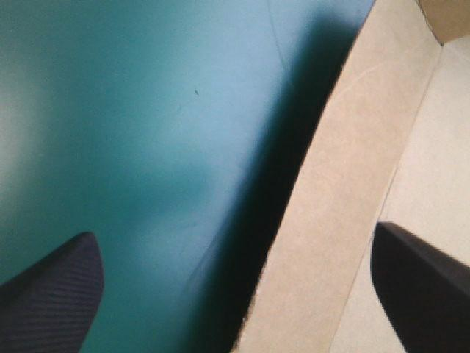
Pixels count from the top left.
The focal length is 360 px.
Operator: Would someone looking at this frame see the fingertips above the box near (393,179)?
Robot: Nope.
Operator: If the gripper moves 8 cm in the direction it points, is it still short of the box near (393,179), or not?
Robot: Yep.
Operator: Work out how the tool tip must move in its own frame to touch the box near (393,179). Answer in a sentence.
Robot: Shift 12.1 cm right, 4.0 cm down and 14.8 cm forward.
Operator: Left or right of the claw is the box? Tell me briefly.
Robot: Confirmed: right.
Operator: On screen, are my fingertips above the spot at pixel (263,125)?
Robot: Nope.
